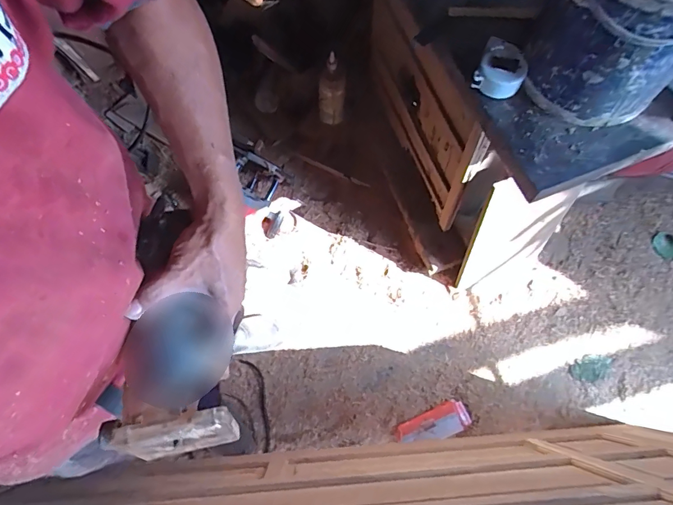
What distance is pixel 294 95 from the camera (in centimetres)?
145.7

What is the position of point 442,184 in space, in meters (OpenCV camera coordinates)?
(0.275, -0.176, 1.124)

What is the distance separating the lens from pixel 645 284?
1341 millimetres

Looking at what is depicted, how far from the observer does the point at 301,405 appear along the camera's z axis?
125.3 centimetres

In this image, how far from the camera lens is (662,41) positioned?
0.41 meters

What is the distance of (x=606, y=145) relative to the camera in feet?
1.74

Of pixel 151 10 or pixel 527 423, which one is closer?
pixel 151 10

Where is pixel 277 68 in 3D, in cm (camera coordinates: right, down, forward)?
(-20.0, -61.7, 144.2)

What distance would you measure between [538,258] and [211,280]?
1.23m

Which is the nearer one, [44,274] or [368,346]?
[44,274]

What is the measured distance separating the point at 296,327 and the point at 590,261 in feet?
3.11

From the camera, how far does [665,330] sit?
1.30 meters

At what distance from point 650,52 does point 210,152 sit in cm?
43.8

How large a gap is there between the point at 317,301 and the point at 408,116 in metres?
0.63

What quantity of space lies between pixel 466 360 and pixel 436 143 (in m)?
0.65

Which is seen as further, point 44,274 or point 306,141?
point 306,141

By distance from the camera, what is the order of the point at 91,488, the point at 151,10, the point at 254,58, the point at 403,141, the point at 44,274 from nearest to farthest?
the point at 44,274, the point at 151,10, the point at 91,488, the point at 403,141, the point at 254,58

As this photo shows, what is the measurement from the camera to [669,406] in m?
1.24

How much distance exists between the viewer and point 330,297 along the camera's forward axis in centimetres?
137.8

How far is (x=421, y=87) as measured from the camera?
1.17 meters

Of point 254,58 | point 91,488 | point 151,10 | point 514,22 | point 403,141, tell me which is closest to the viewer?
point 151,10

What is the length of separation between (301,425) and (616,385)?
3.028 ft

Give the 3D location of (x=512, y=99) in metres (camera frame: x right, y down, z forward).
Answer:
(0.227, -0.198, 0.559)
